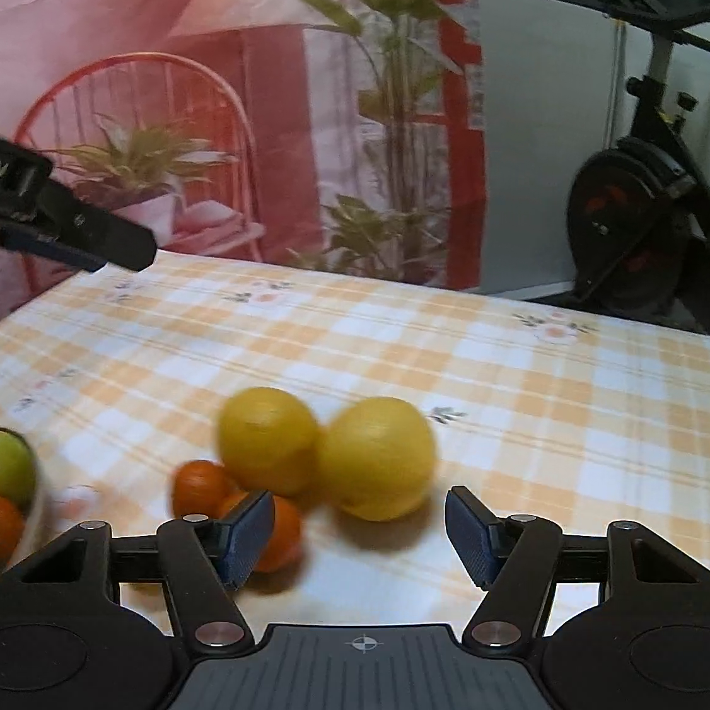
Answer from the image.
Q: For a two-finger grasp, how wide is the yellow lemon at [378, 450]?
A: ~0.053 m
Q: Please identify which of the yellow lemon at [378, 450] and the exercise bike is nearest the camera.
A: the yellow lemon
